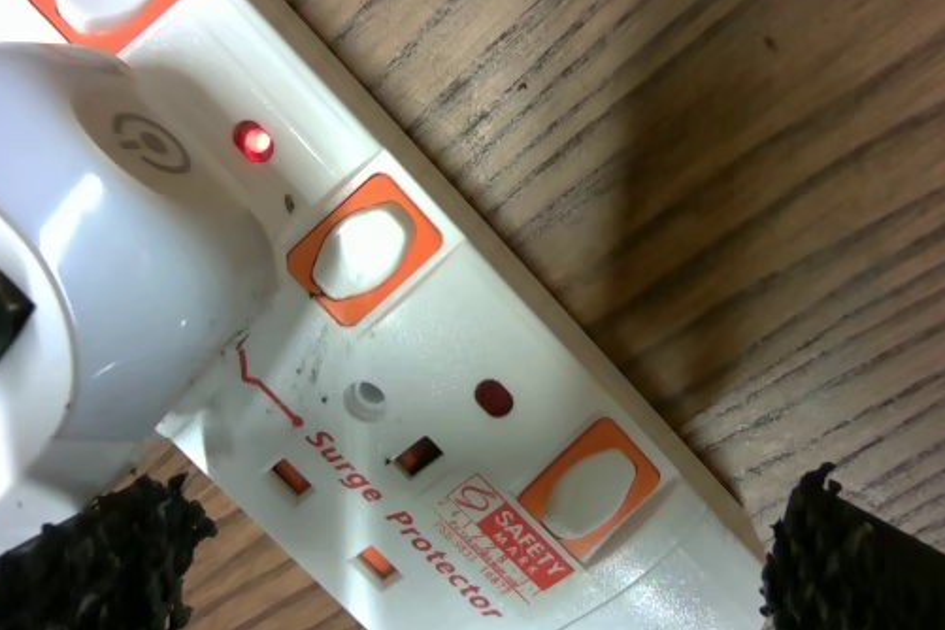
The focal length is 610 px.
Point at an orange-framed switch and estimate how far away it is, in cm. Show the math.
Pixel: (381, 197)
Edges: (313, 296), (414, 205)
Apparent size = √((414 - 313)² + (296 - 205)²) = 136 px
True size ≈ 2.2 cm
Depth = focal length · true size / apparent size = 610 · 2.2 / 136 = 9.9 cm
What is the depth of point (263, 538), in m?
0.148
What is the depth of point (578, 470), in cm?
10.3
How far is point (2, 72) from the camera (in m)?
0.066
